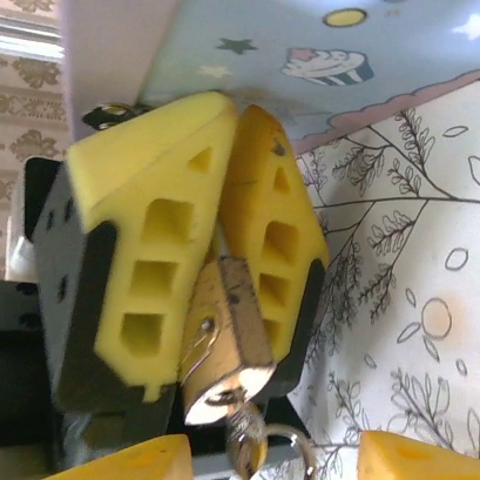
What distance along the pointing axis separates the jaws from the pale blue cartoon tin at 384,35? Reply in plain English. 0.6 inches or so.
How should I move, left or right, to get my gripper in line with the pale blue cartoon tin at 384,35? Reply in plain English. The answer is right.
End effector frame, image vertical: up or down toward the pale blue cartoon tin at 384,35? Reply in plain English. The answer is up.
